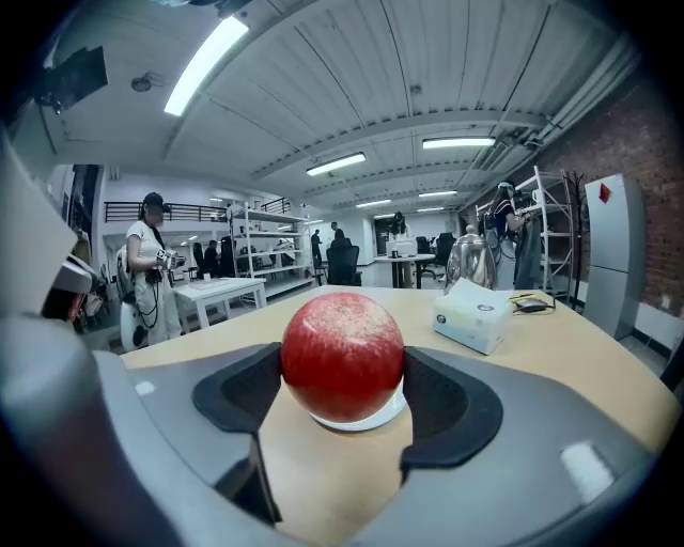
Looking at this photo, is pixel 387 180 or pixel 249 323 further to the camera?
pixel 387 180

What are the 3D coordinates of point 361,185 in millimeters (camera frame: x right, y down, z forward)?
(502, -2185, 4000)

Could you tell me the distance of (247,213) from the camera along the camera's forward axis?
257.7 centimetres

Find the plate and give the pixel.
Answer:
(376, 416)

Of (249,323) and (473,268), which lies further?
(249,323)

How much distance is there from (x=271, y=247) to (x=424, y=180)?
4429mm

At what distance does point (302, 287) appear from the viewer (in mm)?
4151

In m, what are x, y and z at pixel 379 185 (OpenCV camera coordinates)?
(1.084, -2.410, 4.369)

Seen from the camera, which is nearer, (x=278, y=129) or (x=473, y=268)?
(x=473, y=268)

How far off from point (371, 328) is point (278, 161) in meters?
3.670

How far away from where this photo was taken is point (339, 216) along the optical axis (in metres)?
5.277

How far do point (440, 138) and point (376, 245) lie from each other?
375.1 cm

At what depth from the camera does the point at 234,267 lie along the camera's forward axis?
2.934m

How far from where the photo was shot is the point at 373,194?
4.942m

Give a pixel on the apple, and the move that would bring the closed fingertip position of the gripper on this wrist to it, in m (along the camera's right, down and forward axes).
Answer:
(342, 356), offset (0.007, -0.012, -0.037)

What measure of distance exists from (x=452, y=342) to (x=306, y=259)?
4162 millimetres

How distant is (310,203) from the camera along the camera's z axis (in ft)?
16.058

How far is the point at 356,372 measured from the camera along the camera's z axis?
0.067m

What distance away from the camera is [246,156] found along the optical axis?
7.791 feet
